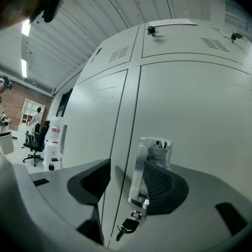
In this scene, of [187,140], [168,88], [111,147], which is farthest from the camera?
[111,147]

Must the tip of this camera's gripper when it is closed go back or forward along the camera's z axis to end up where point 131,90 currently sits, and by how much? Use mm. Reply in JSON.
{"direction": "forward", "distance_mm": 20}

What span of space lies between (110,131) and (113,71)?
15.8cm

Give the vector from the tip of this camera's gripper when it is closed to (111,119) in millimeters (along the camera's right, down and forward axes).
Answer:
(-21, -62, 27)

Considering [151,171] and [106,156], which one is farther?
[106,156]

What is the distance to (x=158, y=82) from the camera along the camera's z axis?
4.17 inches

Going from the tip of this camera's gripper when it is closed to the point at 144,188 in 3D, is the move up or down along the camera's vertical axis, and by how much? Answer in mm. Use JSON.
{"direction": "down", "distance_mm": 38}

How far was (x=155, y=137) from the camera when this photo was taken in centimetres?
9.3

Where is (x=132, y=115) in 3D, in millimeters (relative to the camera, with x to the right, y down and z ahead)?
(10, -17, 117)

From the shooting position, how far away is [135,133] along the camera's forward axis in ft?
0.35

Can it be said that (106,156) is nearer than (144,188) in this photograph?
No

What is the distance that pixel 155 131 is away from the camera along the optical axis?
95 millimetres

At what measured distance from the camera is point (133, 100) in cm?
12.2

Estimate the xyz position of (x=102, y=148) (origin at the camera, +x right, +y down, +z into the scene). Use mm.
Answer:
(-43, 40, 131)

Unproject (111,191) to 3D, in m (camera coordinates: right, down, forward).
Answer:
(-0.025, 0.114, 0.104)

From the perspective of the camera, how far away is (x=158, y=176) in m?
0.06

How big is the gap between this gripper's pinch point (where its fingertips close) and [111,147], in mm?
27

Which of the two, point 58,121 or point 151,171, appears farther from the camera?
point 58,121

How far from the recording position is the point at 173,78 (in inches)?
3.72

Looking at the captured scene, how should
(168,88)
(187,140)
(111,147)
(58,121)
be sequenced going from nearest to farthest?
(187,140), (168,88), (111,147), (58,121)

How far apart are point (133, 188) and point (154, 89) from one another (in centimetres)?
15.3

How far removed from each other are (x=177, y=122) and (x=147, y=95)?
6.0 cm

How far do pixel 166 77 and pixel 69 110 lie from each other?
0.33 meters

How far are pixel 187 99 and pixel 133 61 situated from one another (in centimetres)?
15.1

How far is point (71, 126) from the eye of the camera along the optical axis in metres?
0.21

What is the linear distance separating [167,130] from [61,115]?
319.3cm

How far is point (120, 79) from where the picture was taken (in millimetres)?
147
